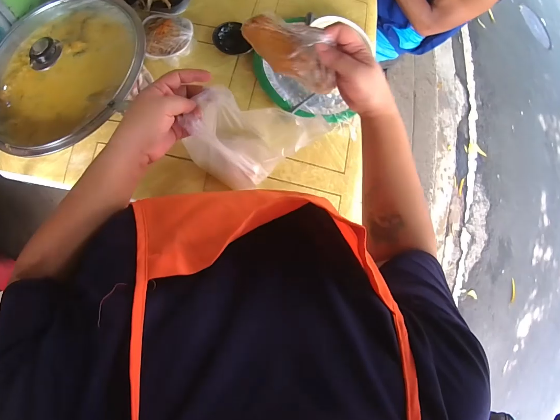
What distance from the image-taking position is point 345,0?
2.131ft

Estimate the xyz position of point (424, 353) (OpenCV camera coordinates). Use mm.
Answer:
(108, 102, 201)

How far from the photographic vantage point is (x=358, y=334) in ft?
0.695

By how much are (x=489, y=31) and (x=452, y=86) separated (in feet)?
3.114

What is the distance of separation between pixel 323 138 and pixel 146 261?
0.465 meters

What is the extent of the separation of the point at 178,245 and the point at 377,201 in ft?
0.800

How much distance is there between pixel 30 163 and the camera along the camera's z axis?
452 millimetres

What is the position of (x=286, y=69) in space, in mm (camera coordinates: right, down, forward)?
(9, -159, 340)

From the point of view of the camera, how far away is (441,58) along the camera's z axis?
1791 mm

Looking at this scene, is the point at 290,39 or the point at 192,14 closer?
the point at 290,39

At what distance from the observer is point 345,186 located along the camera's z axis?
0.625m

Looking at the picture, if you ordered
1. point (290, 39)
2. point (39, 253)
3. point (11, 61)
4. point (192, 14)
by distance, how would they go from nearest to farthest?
point (39, 253) → point (290, 39) → point (11, 61) → point (192, 14)

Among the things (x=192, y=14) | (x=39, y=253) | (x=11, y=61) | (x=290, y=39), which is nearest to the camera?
(x=39, y=253)

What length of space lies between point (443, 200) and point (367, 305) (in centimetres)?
175.7

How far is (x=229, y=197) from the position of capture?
0.996 feet

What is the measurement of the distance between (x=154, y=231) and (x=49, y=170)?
37.5 centimetres

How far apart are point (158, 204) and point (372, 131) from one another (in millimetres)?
255

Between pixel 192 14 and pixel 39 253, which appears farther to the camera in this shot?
pixel 192 14

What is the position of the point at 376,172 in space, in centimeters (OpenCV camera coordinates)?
(11.7, -4.6, 37.7)

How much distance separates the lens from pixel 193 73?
34.3 cm

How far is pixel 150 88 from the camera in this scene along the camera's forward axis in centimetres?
32.5

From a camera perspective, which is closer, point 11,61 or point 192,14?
point 11,61

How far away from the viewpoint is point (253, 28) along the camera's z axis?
1.088 ft
